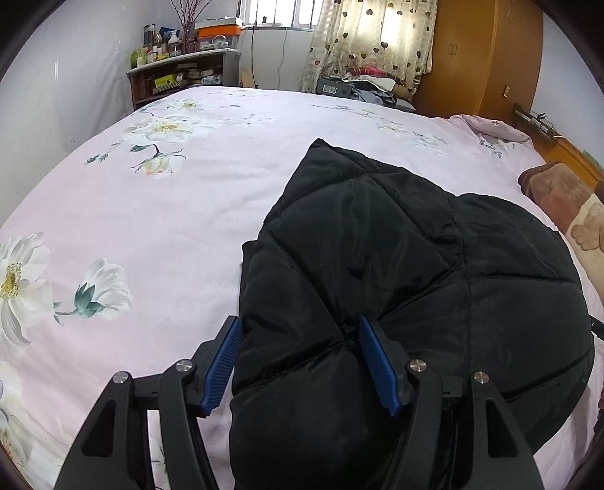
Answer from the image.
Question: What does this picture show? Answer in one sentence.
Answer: A two-fingered gripper is at a puffy black quilted garment lying on a bed with a pale pink floral cover, with a shelf, a curtained window and a wardrobe in the background.

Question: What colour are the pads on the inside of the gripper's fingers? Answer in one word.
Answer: Blue

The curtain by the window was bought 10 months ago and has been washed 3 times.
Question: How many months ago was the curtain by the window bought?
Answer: The curtain was bought 10 months ago.

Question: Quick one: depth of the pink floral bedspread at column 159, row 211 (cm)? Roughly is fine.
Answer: Around 22 centimeters

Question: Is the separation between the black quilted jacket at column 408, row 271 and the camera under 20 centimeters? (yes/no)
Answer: Yes

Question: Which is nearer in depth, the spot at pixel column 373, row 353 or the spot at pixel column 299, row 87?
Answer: The spot at pixel column 373, row 353

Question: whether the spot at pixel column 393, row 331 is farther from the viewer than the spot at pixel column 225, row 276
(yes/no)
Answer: No

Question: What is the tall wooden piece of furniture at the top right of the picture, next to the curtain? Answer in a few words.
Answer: A wooden wardrobe

